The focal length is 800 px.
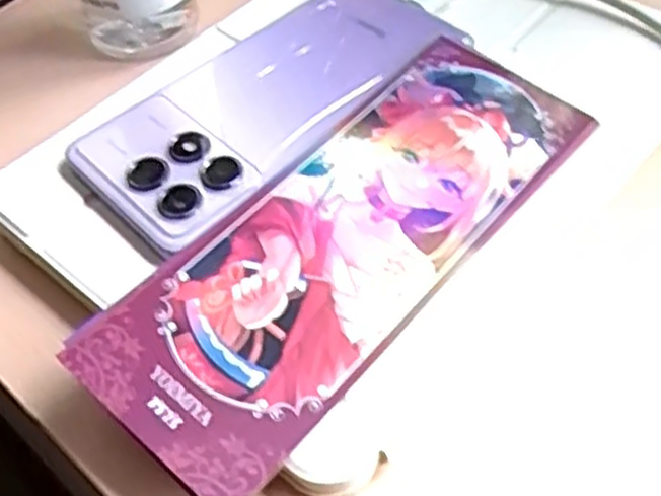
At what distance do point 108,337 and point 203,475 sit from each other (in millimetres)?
52

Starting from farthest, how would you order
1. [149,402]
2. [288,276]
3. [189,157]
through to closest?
[189,157] → [288,276] → [149,402]

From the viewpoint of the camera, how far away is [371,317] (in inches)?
9.92

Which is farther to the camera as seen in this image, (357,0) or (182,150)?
(357,0)

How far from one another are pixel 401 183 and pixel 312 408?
89mm

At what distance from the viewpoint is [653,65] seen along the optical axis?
12.78 inches

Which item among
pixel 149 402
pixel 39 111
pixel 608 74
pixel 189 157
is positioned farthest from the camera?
pixel 39 111

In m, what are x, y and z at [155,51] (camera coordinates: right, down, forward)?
(-0.082, -0.093, 0.370)

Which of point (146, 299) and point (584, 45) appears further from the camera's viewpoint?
point (584, 45)

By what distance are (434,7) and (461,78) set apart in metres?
0.053

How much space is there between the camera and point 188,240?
26.6 centimetres

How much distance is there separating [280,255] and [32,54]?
195 mm

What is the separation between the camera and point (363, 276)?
26.1 cm

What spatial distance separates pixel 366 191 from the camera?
11.01 inches

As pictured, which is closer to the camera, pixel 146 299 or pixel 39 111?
pixel 146 299

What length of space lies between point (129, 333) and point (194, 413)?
0.033 m

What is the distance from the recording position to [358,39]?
13.19 inches

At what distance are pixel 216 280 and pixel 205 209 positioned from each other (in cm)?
2.9

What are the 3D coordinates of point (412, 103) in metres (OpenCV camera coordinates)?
(0.031, -0.055, 0.303)

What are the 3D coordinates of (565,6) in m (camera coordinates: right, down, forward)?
(0.102, -0.105, 0.351)

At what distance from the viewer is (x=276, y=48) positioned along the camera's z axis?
0.329 meters

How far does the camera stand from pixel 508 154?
0.290m

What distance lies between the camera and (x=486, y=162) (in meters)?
0.288
